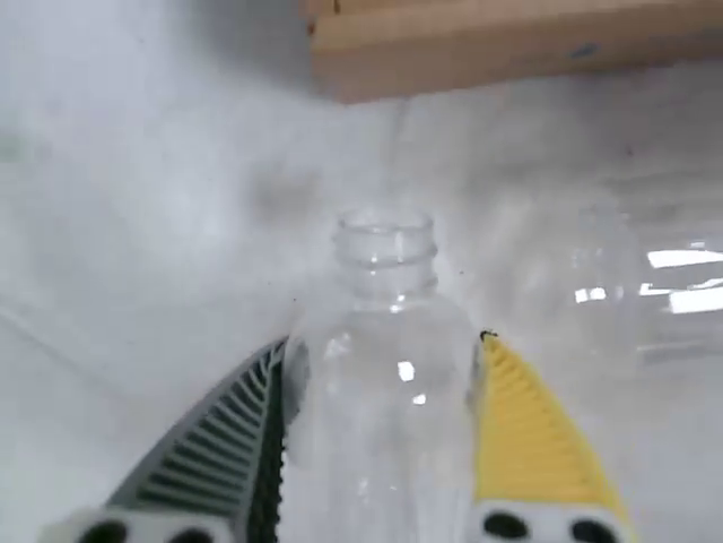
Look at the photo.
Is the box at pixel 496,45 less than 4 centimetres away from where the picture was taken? no
